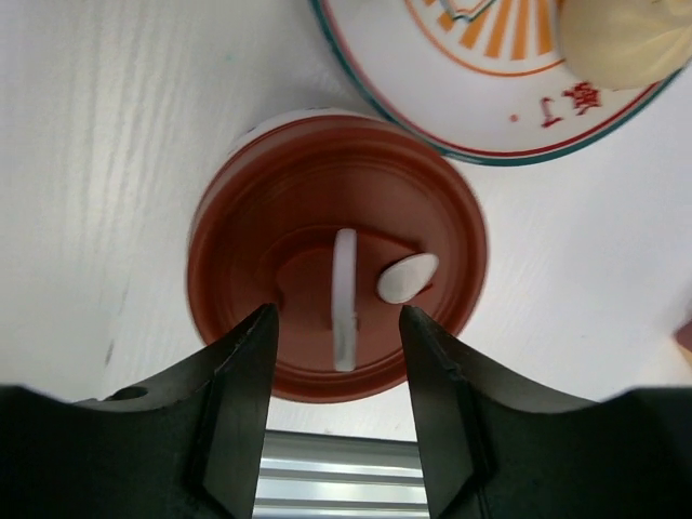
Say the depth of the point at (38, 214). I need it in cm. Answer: 18cm
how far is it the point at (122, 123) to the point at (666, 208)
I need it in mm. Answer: 304mm
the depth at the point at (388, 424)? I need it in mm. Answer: 286mm
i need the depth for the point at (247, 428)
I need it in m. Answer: 0.10m
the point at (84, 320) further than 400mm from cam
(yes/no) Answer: No
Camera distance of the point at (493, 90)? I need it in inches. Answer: 8in
